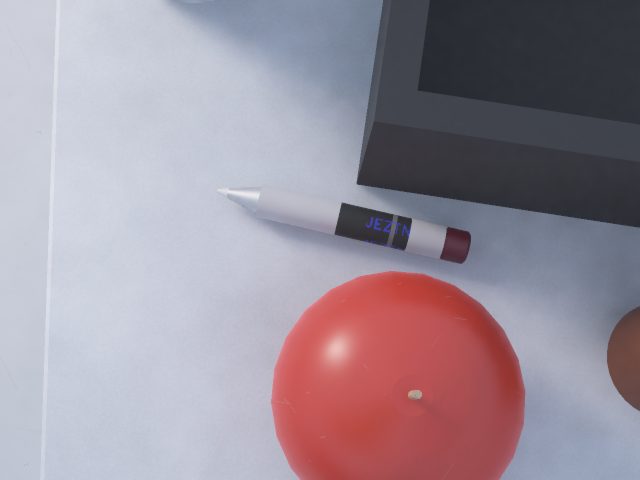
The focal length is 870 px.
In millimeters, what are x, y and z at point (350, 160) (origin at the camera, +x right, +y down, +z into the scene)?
(12, -31, 339)

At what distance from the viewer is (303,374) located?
260 mm

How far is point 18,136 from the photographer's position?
985 millimetres

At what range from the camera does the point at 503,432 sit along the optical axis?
257 millimetres

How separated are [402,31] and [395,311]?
3.40 inches

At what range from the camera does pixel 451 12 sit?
1.144ft

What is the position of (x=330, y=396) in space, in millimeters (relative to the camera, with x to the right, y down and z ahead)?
(3, 45, 252)

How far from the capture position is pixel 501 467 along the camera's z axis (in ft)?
0.86

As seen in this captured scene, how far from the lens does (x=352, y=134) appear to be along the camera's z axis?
0.34m

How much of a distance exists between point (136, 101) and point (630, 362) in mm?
208

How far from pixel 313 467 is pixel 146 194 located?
0.13 m

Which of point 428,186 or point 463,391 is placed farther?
point 428,186

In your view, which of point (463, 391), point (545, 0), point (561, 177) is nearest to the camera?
point (463, 391)

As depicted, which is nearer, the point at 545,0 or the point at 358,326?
the point at 358,326

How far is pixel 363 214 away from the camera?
32.2cm

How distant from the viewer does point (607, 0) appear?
0.35 meters

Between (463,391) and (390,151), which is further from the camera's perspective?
(390,151)

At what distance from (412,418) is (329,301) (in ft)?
0.15

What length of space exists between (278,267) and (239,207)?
2.8cm

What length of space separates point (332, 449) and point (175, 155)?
5.50 inches

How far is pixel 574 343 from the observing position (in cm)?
32.8

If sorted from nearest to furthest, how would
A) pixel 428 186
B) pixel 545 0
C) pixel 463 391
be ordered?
pixel 463 391 < pixel 428 186 < pixel 545 0

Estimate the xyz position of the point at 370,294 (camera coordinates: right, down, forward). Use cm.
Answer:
(1.5, 1.7, 26.6)
